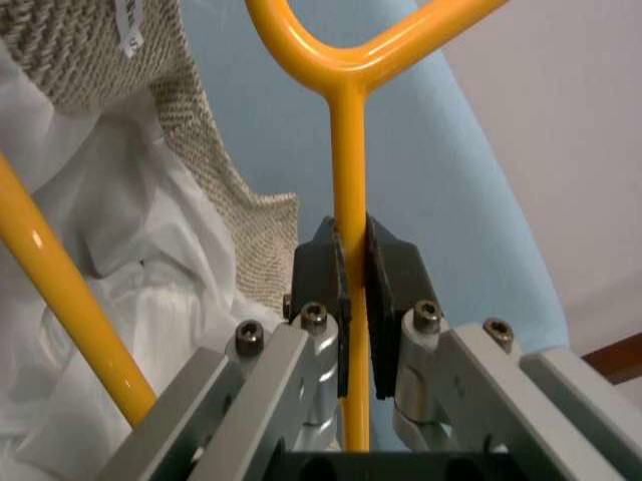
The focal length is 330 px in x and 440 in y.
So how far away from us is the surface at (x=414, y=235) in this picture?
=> about 547 mm
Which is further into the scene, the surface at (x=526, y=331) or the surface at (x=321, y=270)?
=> the surface at (x=526, y=331)
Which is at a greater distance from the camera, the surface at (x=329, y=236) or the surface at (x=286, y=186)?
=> the surface at (x=286, y=186)
